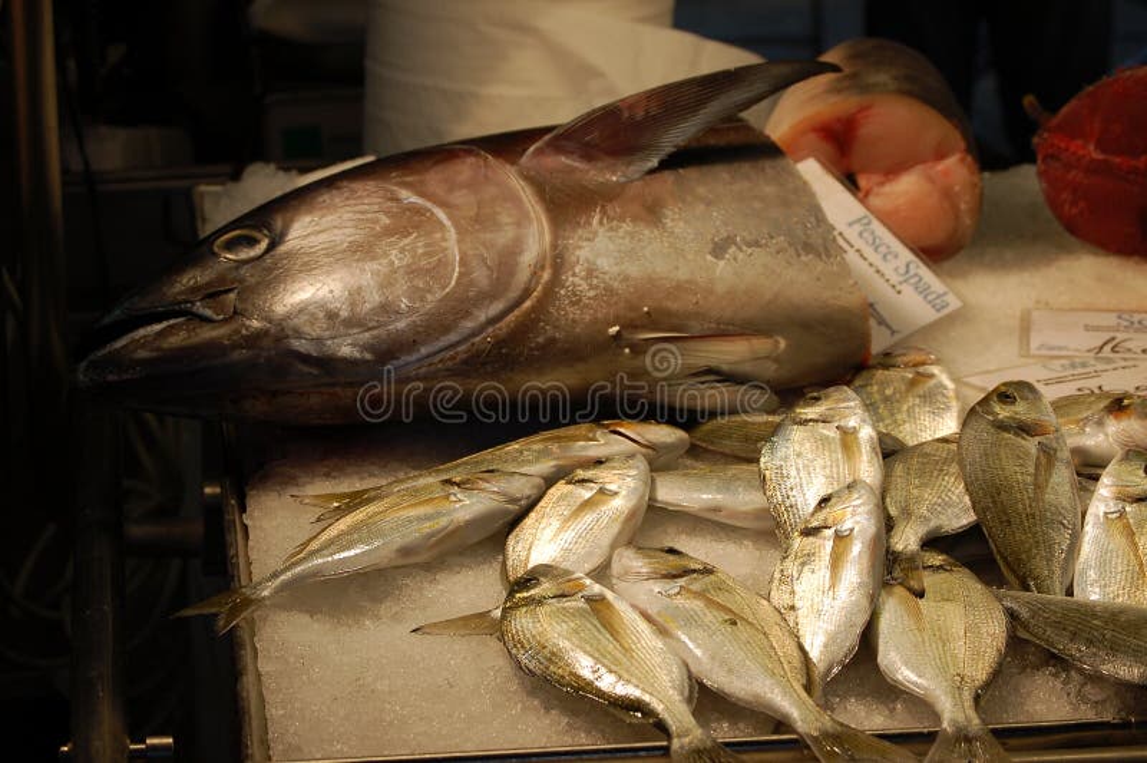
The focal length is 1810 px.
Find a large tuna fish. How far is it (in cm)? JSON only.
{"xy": [509, 274], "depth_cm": 140.7}
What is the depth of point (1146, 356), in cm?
159.6
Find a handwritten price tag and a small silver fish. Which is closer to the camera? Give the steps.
Handwritten price tag: at (879, 263), depth ≈ 164.0 cm
Small silver fish: at (532, 458), depth ≈ 136.5 cm
Compare the depths: 136.5 < 164.0
Closer to the camera: small silver fish
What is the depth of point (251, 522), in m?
1.39
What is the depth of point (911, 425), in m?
1.46
